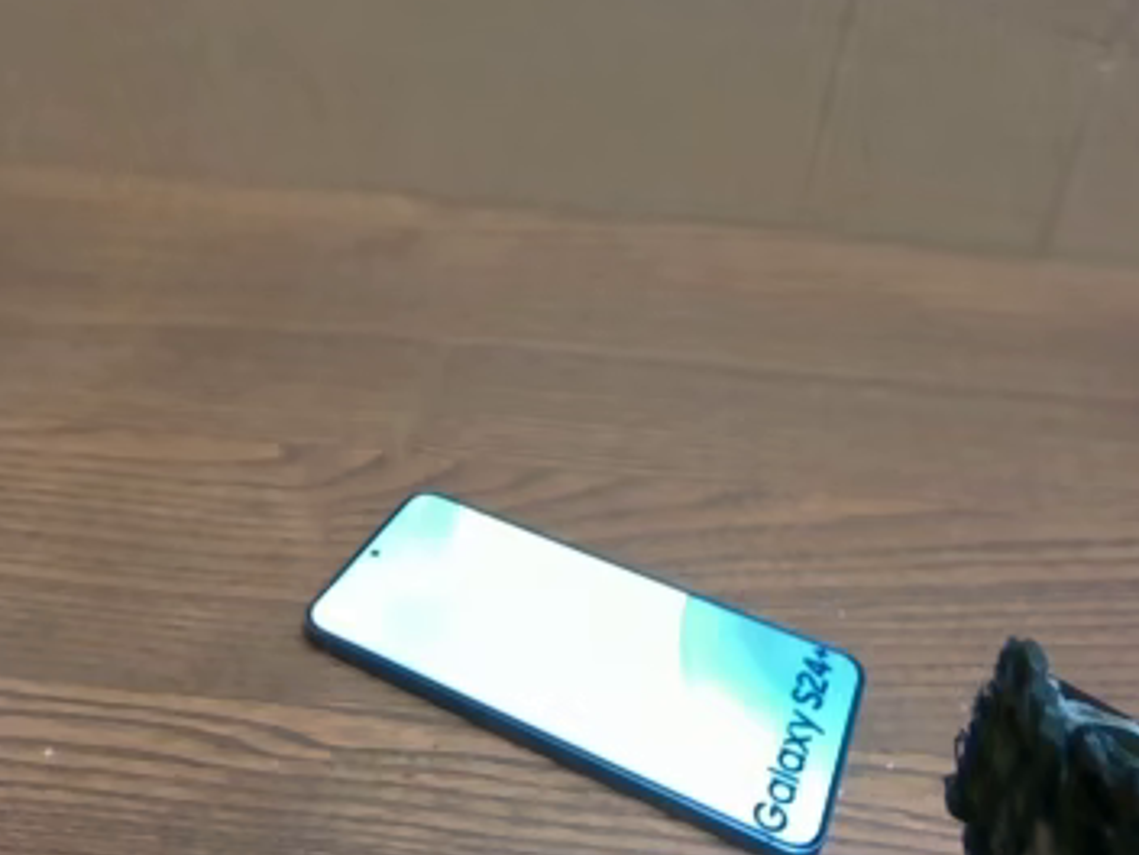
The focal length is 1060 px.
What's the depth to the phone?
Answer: 0.30 metres
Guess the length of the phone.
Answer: 0.16 metres
